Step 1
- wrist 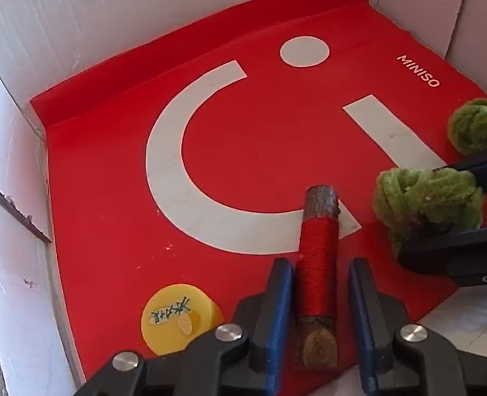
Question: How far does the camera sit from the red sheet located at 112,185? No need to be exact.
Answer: about 7 inches

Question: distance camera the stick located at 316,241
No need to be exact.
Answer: about 5 inches

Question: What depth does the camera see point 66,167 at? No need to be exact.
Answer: about 7 inches

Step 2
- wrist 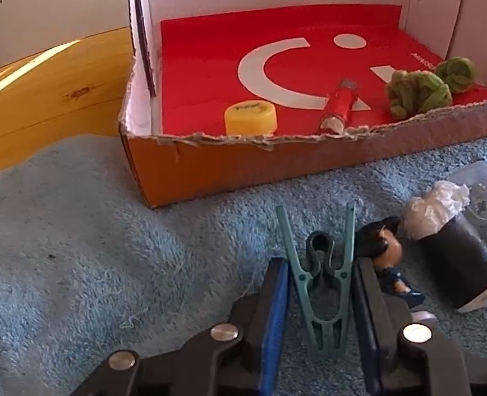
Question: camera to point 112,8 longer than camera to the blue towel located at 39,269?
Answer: yes

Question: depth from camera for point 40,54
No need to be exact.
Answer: about 14 inches

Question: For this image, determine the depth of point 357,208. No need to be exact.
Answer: about 6 inches

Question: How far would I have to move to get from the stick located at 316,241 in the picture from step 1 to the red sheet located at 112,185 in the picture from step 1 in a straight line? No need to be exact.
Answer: about 4 inches

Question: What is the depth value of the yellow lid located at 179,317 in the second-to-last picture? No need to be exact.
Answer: about 4 inches

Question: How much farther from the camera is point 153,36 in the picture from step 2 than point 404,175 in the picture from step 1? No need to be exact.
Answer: 6 inches

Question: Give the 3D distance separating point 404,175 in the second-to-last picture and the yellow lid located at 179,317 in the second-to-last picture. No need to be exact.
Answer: about 4 inches

